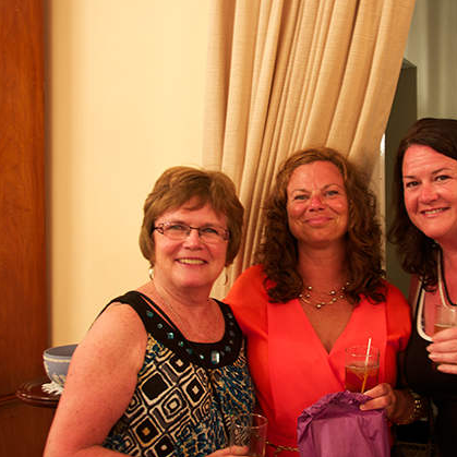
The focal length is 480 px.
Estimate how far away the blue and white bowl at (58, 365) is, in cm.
174.1
